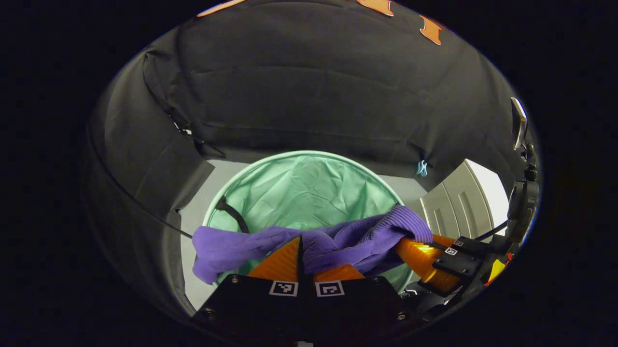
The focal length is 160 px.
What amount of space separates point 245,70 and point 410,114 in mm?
710

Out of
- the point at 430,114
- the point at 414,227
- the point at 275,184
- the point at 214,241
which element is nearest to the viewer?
the point at 414,227

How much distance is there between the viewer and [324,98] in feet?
1.700

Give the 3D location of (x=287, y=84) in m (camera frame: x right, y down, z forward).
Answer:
(-0.073, -0.368, 0.460)

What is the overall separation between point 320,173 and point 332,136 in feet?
1.326

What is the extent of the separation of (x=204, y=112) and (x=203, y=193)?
45.4 cm

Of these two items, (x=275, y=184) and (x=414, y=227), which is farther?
(x=275, y=184)

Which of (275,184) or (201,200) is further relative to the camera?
(201,200)

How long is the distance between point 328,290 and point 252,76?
2.040 feet

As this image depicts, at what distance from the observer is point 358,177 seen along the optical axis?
344 mm

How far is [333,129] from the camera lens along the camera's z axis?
0.656 m

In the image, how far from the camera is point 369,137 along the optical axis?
68.8 centimetres

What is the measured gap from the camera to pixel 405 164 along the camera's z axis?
33.73 inches

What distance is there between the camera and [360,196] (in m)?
0.358

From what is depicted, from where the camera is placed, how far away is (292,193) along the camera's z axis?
1.204 ft

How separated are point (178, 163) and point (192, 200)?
22.8cm

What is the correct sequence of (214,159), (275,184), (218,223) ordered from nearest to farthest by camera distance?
1. (218,223)
2. (275,184)
3. (214,159)

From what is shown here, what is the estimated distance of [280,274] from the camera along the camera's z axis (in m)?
0.080

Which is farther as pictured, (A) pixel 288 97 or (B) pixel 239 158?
(B) pixel 239 158

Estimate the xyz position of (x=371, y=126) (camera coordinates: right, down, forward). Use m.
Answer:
(0.286, -0.250, 0.633)

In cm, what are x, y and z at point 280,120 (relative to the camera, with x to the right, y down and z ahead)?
(-11.9, -26.2, 60.8)

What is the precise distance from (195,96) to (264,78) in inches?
12.64

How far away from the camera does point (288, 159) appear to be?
321mm
